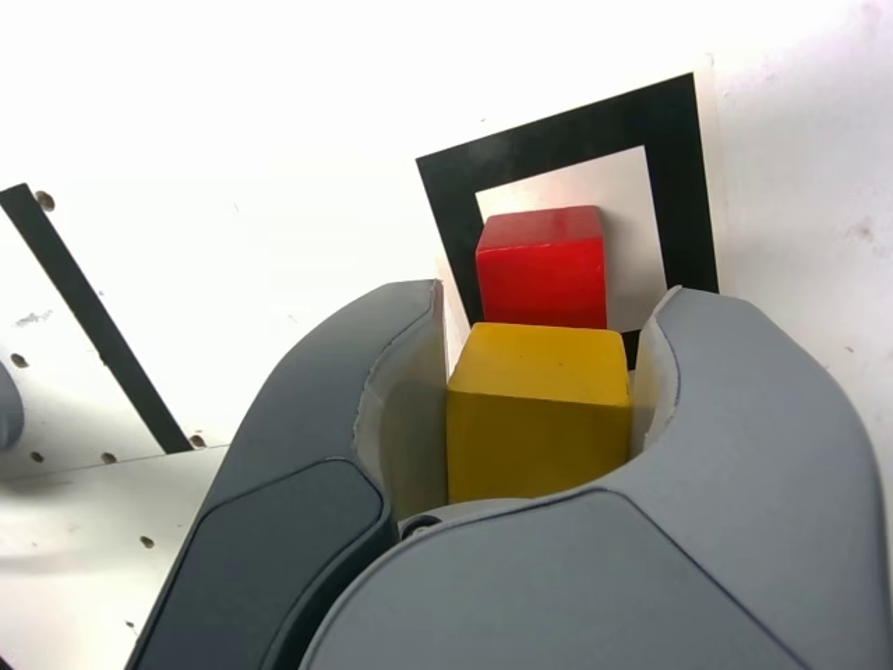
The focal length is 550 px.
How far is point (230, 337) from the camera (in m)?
0.256
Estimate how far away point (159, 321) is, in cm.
26.0
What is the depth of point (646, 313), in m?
0.215
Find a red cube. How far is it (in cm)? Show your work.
Position in the image: (543, 267)
Endpoints: (476, 267), (606, 267)
Size in the image = 606 - 476 = 130 px
Physical size ≈ 4.1 cm
Distance = focal length * physical size / size in the image = 550 * 4.1 / 130 = 17.3 cm
